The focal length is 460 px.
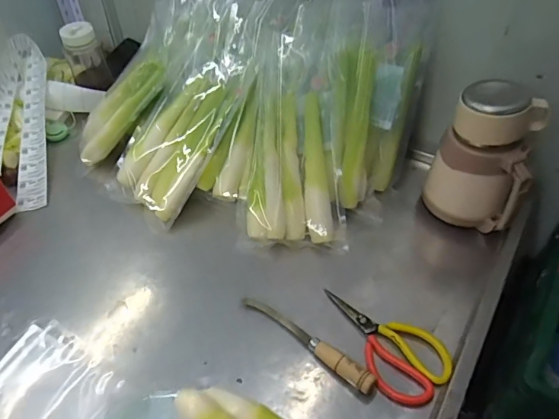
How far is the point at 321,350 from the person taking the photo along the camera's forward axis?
598 mm

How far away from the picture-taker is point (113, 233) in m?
0.748

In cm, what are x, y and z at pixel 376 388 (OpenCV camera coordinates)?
(11.9, 22.4, 57.8)

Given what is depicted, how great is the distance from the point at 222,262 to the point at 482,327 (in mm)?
373

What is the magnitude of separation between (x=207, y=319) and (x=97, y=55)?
731 millimetres

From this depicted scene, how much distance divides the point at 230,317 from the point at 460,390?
0.984ft

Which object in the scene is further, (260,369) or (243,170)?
(243,170)

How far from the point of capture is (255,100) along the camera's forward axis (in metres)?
0.769

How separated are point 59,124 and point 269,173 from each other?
1.751 ft

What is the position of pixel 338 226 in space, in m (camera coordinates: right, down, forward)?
(0.093, 0.029, 0.748)

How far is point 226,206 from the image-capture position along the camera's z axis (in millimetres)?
771

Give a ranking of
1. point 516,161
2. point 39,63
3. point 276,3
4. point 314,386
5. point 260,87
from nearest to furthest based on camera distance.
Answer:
1. point 314,386
2. point 516,161
3. point 260,87
4. point 276,3
5. point 39,63

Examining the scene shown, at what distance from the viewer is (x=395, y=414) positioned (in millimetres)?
558

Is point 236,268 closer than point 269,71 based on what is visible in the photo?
Yes

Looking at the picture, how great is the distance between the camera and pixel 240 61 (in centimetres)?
79.2

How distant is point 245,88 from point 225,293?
0.349 metres

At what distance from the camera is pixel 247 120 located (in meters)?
0.778

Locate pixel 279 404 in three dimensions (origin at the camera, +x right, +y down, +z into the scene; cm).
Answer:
(-0.1, 24.3, 56.7)

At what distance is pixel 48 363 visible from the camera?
59.0cm

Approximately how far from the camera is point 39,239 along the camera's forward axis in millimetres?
751

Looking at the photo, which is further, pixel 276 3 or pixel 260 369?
pixel 276 3

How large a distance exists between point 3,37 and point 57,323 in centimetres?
71.0

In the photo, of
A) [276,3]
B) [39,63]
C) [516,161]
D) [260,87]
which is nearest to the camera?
[516,161]
